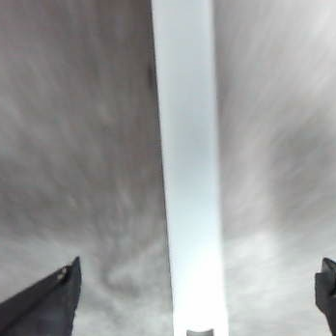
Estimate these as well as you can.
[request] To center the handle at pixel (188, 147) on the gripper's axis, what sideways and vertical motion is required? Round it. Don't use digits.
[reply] left zero centimetres, then up three centimetres
